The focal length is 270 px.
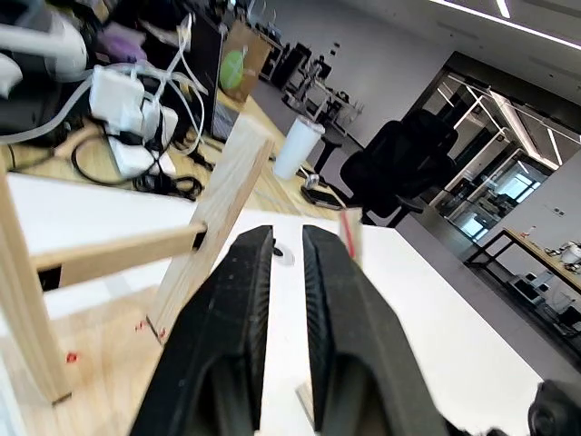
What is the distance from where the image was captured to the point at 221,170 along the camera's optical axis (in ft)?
0.753

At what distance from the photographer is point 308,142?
784 millimetres

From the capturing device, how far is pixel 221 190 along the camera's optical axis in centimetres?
23.1

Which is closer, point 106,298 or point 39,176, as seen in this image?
point 106,298

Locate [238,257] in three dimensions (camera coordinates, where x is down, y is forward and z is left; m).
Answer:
(0.009, 0.077, 0.014)

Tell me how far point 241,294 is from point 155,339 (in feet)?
0.876

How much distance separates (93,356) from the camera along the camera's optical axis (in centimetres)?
24.0

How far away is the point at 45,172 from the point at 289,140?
56.3 cm

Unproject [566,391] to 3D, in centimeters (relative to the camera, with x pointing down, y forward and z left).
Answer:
(8.7, 14.2, -14.6)

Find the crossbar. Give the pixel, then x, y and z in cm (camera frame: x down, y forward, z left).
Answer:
(119, 255), at (2.1, 19.6, 12.1)

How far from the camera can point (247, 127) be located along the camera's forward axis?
0.704ft

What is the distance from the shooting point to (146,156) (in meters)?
0.519

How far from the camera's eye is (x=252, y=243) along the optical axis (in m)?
0.083

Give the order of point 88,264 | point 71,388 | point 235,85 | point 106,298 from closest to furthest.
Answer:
point 88,264 < point 71,388 < point 106,298 < point 235,85

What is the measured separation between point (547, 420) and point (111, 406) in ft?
0.968

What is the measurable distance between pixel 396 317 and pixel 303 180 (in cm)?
95.2

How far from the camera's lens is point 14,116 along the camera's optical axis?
0.414m

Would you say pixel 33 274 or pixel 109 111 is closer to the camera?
pixel 33 274
